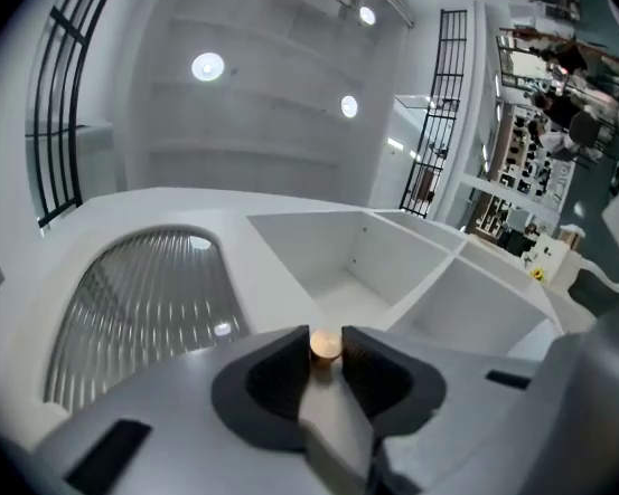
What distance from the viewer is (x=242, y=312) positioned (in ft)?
0.43

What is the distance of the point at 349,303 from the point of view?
1.660ft

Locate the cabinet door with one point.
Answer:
(150, 304)

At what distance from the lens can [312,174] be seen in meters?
4.62

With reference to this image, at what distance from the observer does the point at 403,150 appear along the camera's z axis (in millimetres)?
4734

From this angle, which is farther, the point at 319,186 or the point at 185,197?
the point at 319,186

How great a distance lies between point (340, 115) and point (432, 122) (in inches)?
101.62

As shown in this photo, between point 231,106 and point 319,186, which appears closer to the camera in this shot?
point 231,106

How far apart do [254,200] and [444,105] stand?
555.4 cm

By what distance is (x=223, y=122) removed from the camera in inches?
115.81

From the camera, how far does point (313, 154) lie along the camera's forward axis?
14.009ft

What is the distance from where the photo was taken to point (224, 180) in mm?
3638

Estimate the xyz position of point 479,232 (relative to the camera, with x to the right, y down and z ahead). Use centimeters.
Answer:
(671.3, -55.0, 475.7)

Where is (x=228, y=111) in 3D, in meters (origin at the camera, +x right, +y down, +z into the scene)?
(-1.790, -2.869, 2.859)

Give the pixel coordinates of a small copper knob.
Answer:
[325, 345]

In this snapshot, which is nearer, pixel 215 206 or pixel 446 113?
pixel 215 206

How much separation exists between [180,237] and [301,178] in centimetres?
472.9

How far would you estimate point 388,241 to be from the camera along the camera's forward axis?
1.611 ft

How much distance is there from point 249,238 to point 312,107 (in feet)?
15.60
